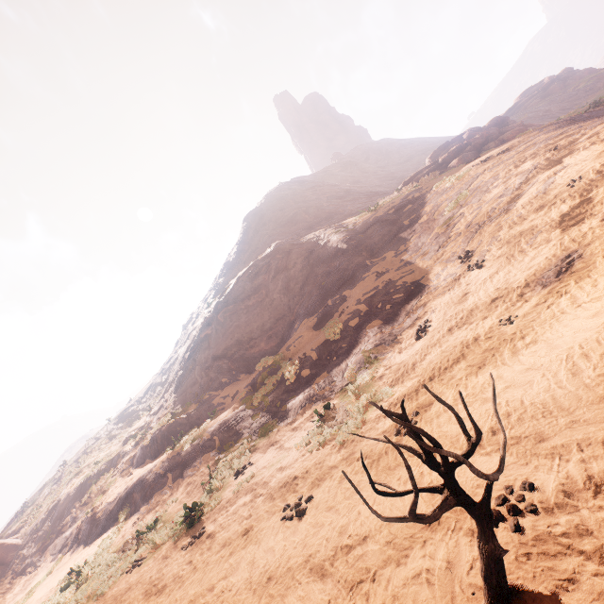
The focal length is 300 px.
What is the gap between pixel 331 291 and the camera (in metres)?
18.0

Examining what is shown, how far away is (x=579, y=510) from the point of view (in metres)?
2.86

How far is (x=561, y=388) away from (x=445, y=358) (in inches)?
128

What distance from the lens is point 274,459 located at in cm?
995

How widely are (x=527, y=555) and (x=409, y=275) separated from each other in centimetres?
1110

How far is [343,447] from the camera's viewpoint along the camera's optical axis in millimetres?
7340

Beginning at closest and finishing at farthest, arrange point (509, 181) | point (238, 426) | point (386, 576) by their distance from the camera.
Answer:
point (386, 576) < point (509, 181) < point (238, 426)

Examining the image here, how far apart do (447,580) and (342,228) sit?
2090 cm

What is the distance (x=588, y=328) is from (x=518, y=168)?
9.91m

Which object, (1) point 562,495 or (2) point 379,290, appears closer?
(1) point 562,495

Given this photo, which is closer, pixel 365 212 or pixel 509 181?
pixel 509 181

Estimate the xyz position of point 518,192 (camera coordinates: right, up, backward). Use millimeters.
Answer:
(7693, 3905, -10727)

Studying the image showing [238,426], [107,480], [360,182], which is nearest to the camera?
[238,426]

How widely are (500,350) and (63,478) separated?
41785 mm

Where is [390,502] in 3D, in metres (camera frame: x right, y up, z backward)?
(1.34, -3.04, -4.58)

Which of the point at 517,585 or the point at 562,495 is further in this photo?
the point at 562,495

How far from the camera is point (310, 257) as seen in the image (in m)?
22.1

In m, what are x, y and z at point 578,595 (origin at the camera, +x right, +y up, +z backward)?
(2.15, -2.27, -2.34)

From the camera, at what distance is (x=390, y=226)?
58.7 ft

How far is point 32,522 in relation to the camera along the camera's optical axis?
1019 inches

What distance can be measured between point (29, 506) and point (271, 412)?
36177mm

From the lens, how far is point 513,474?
3660mm

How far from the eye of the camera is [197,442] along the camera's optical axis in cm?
1492
